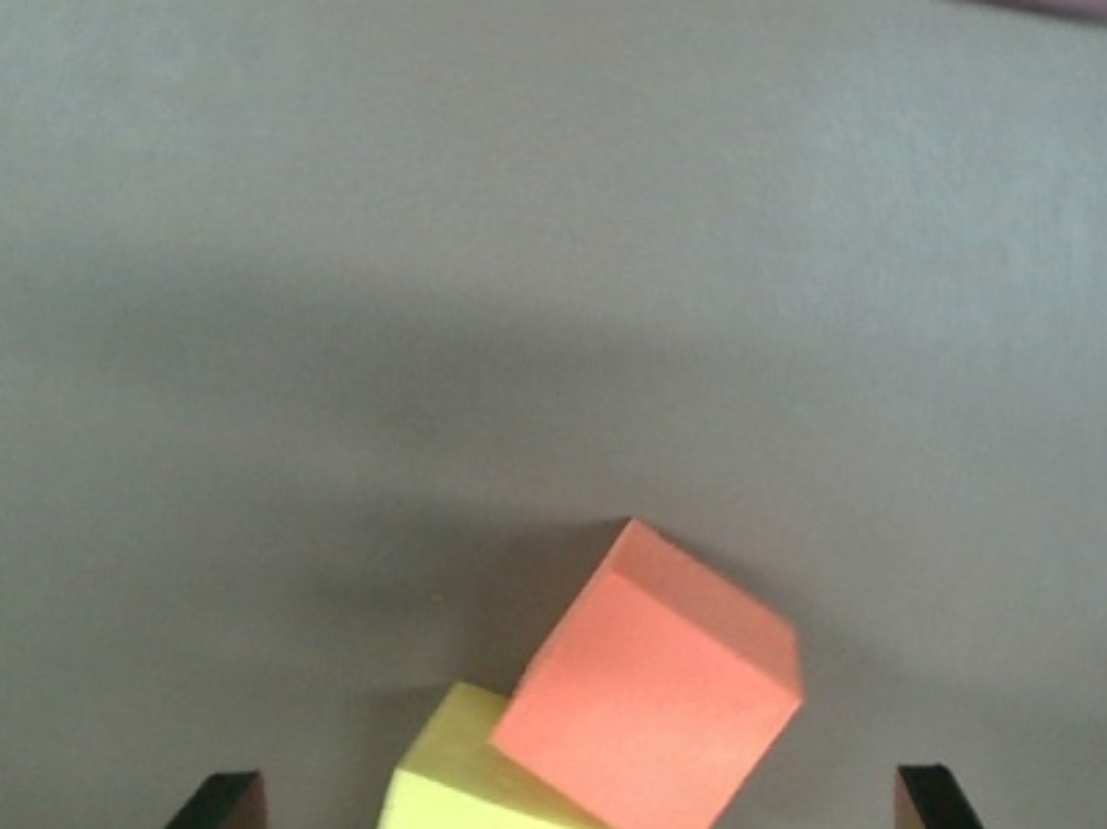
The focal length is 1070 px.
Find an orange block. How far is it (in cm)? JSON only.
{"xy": [651, 689], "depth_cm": 27.6}
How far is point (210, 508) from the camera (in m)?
0.34
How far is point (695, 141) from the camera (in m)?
0.32
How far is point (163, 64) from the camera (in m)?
0.33
